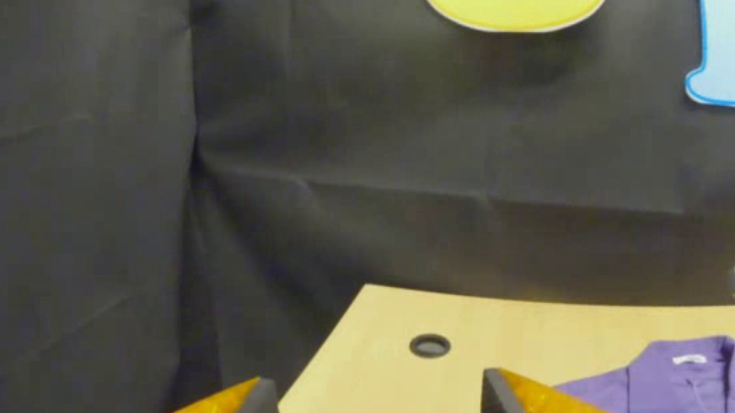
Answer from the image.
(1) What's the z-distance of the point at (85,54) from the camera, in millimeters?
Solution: It's roughly 580mm from the lens.
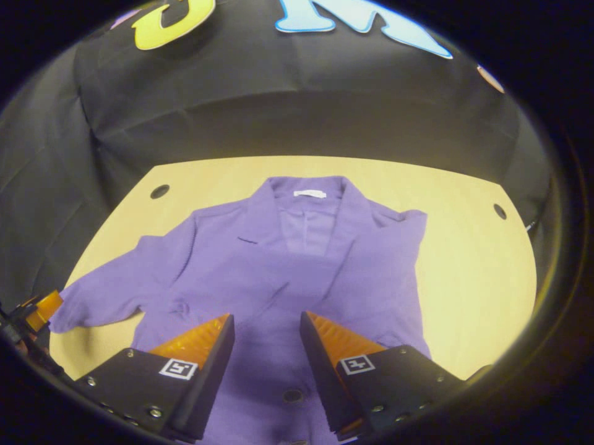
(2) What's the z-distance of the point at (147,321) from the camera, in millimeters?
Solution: It's roughly 178mm from the lens.
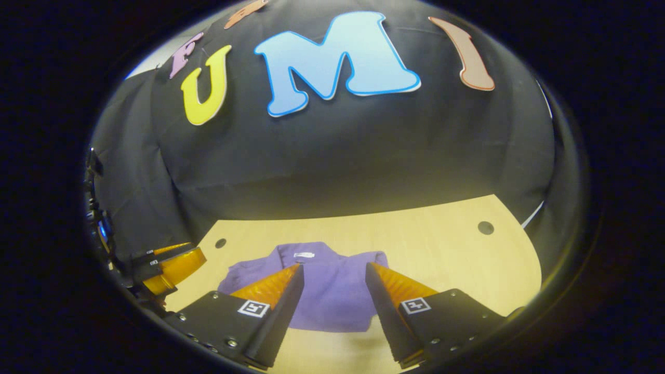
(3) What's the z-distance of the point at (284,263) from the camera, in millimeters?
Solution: It's roughly 378mm from the lens.
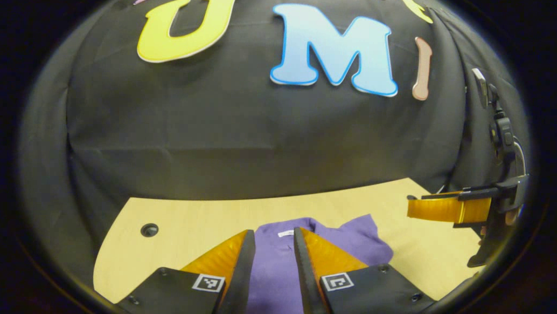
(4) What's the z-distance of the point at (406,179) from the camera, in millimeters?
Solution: It's roughly 622mm from the lens.
